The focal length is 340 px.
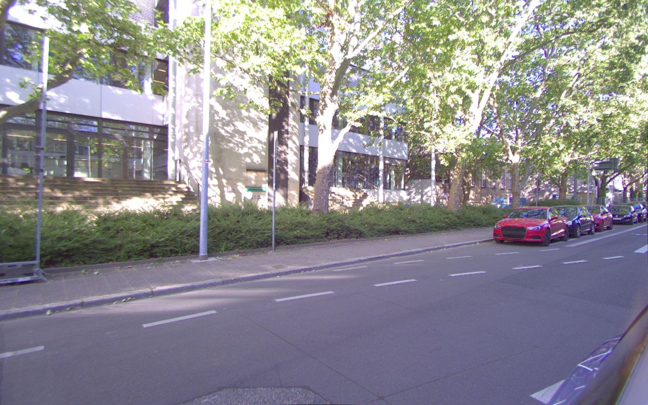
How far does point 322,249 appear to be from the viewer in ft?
31.5

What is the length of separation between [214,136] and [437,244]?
37.8ft

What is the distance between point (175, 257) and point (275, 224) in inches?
108

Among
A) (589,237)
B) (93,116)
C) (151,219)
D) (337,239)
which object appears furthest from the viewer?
(93,116)

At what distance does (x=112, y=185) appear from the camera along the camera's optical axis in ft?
45.8

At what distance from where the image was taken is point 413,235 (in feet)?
44.8

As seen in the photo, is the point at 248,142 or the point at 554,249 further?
the point at 248,142

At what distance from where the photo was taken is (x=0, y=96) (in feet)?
49.8

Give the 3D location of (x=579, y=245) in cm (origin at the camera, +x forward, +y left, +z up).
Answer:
(1160, -900, -156)

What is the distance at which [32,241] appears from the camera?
6.22 m

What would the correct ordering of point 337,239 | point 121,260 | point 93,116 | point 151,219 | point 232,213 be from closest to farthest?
point 121,260
point 151,219
point 232,213
point 337,239
point 93,116

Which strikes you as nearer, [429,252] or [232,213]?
[232,213]

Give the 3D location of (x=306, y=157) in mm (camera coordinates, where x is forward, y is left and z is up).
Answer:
(21442, 847, 2540)

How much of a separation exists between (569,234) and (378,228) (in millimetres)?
8231

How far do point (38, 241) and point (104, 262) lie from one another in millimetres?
1173

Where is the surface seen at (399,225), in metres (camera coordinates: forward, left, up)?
(13.23, -3.17, -1.04)

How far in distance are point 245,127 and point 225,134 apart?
118 centimetres

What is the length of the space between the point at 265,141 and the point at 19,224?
1263 centimetres

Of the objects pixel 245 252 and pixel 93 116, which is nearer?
pixel 245 252

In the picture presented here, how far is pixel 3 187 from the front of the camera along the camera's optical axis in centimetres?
1158

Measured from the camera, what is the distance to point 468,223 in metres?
16.7

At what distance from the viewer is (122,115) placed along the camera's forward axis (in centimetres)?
1824

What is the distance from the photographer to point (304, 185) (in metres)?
21.1
